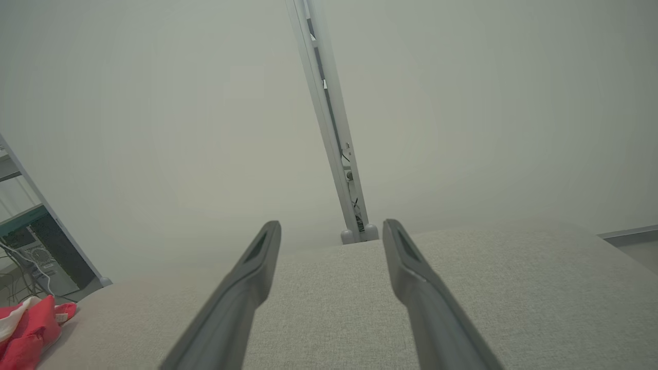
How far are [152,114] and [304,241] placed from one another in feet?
1.845

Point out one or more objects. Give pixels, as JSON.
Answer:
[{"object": "garment", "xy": [28, 329]}]

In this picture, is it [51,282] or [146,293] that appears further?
[51,282]

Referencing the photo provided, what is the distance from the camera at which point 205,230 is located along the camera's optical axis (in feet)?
2.724

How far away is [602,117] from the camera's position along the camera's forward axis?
59.3cm

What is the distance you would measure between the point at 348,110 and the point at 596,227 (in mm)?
798

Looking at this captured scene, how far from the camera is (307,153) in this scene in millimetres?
704

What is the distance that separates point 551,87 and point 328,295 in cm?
70.7

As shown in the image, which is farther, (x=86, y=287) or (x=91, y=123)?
(x=86, y=287)

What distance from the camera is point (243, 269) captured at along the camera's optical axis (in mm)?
79

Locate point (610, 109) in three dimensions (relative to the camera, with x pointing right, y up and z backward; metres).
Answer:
(0.692, 0.235, -0.583)

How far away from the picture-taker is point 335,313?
1.080 feet

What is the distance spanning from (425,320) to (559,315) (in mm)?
298

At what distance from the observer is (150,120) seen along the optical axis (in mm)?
695

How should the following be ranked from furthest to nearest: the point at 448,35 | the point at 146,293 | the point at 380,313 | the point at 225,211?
the point at 225,211 → the point at 448,35 → the point at 146,293 → the point at 380,313

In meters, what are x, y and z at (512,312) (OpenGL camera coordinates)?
(0.202, -0.118, -0.271)

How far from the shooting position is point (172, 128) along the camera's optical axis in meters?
0.699

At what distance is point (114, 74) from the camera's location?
0.647 meters
